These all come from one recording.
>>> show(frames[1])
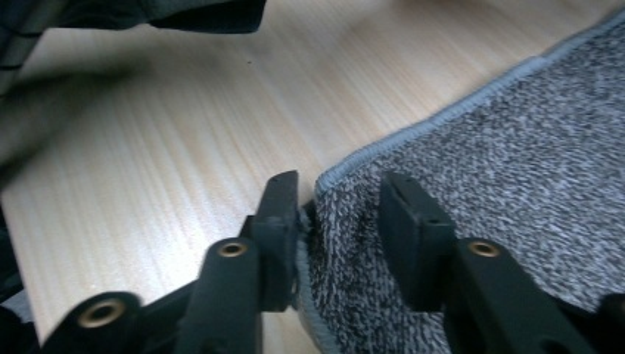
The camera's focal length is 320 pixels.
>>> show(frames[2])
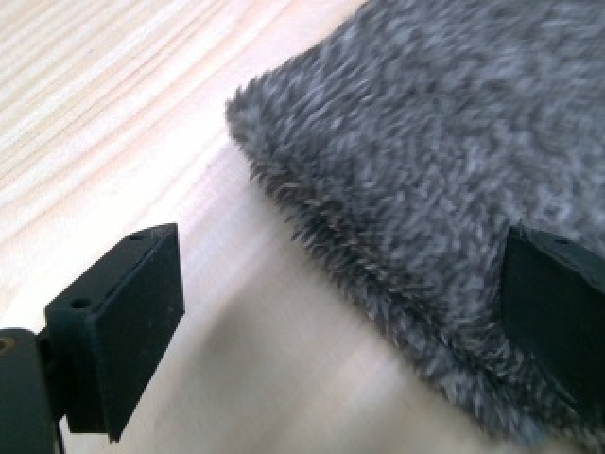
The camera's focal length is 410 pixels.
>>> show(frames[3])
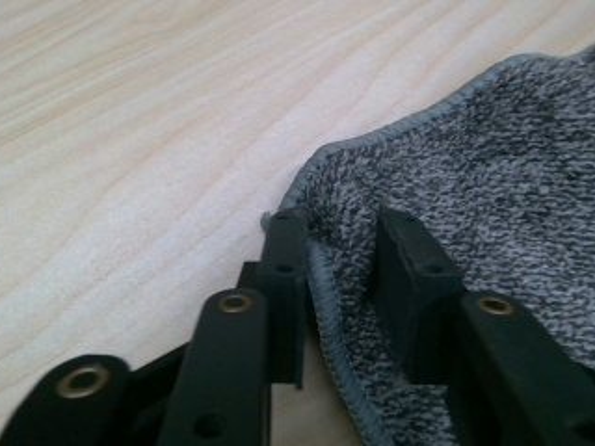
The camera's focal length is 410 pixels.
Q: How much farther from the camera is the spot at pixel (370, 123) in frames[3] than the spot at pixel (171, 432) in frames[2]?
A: 0.025 metres
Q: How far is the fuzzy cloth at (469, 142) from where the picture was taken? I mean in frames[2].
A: 0.102 metres
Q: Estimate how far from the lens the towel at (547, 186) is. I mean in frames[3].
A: 0.101 metres
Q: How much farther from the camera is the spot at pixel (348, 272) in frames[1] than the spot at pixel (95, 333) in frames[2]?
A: 0.026 metres
